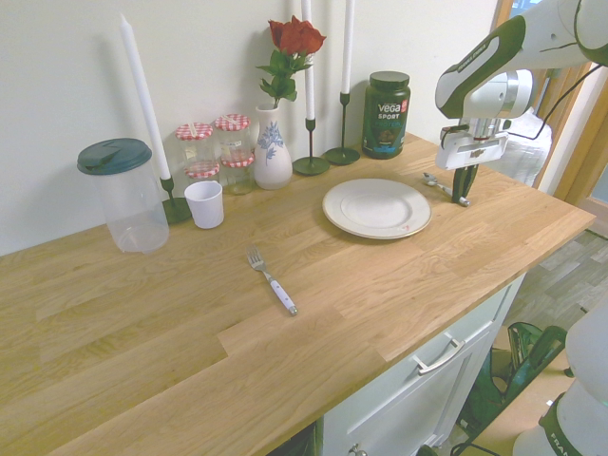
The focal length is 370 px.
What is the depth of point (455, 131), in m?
0.823
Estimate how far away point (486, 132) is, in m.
0.815
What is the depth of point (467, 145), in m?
0.844
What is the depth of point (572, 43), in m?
0.485
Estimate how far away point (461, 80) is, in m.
0.660
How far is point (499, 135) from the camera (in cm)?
85.9
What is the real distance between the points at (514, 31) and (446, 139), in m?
0.299
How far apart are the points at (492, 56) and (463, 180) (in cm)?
36.9
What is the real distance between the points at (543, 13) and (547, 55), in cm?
5.4
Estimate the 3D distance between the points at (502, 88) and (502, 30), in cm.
15.4
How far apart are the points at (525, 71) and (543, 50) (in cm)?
19.6
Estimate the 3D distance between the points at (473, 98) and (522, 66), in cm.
13.0
